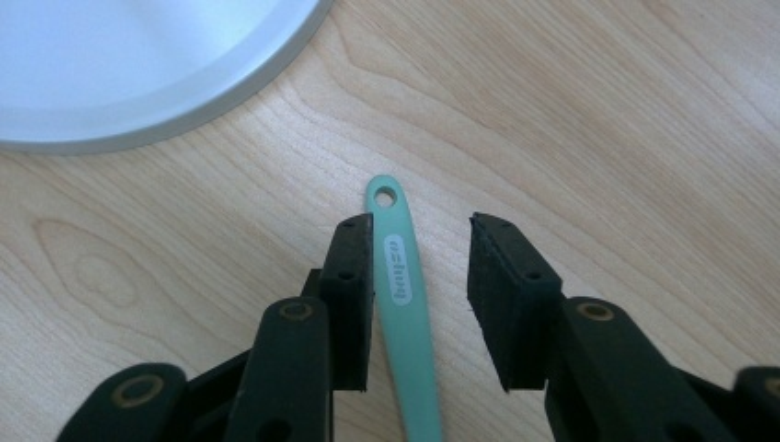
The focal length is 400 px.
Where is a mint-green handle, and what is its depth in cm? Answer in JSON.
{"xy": [400, 284], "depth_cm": 14.4}
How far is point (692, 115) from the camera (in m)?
0.17
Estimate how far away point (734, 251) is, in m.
0.16
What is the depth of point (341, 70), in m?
0.15
